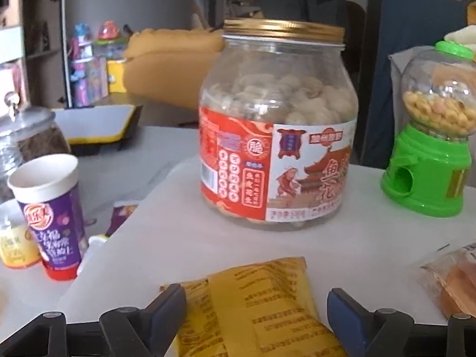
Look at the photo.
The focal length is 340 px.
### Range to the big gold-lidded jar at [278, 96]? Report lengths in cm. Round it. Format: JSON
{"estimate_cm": 21}

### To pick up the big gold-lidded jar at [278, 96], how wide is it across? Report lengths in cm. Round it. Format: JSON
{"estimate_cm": 11}

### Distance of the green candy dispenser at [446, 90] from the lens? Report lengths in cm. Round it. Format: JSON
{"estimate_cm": 23}

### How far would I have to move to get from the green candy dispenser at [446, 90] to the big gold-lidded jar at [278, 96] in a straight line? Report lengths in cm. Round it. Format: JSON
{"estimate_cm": 14}

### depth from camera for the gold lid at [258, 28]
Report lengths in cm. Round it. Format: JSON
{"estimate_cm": 20}

